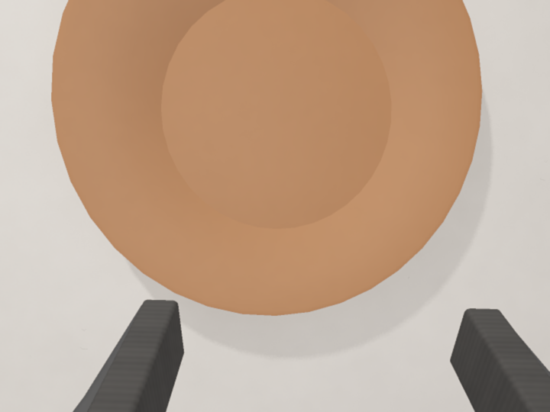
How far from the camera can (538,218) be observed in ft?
0.84

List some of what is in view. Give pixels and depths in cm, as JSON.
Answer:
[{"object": "plate", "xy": [266, 139], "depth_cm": 21.2}]

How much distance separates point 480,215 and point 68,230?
255mm

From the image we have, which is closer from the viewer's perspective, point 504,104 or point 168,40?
point 168,40

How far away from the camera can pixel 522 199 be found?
0.25m

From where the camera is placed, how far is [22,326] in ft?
0.70

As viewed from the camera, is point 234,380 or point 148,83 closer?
point 148,83

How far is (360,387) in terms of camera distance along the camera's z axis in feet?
0.85

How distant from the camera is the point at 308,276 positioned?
222mm

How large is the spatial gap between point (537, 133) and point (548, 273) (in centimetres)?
10.1

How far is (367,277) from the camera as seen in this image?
0.738 ft

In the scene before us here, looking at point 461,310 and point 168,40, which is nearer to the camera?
point 168,40

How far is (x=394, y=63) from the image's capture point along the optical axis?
0.703ft

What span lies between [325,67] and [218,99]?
6.2cm

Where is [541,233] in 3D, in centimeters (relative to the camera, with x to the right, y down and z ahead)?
(18.5, 1.9, 25.9)

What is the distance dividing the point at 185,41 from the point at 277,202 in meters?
0.10

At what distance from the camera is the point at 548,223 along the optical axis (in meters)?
0.26

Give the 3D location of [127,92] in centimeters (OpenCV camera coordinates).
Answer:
(-7.5, -5.8, 19.1)
